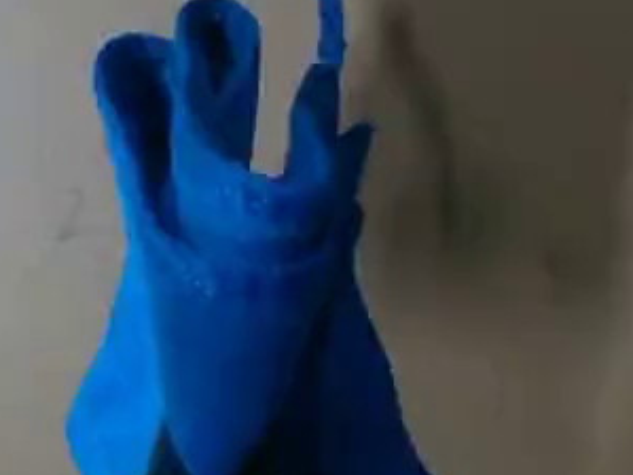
How far off is the spot at <562, 43> from whoever took this picture in inches? Return JSON. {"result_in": 9.9}
The spot at <604, 18>: more than 20 inches from the lens or not? Return JSON. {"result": false}
Give me the depth of the spot at <170, 196>. Measure in inches. Return JSON. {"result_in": 5.1}
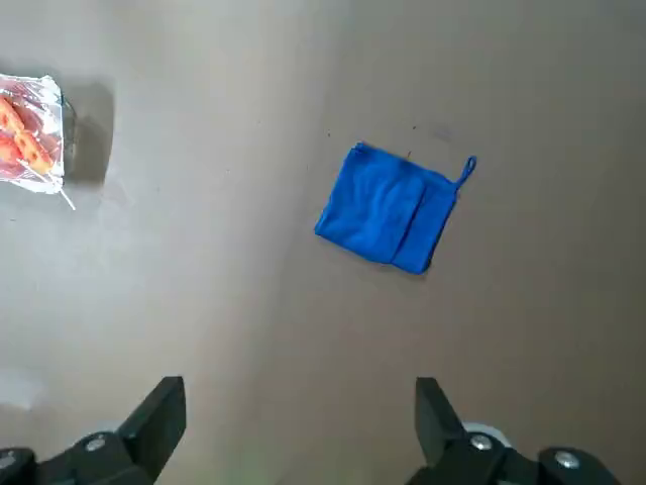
How far off is the dishcloth located at <390, 207> from whoever took this picture in inches? Return JSON. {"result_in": 22.2}
The pan located at <30, 131>: more than 30 inches from the lens or not? Return JSON. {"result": false}
Give me the depth of the spot at <287, 60>. Measure in inches. Return JSON. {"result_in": 21.6}
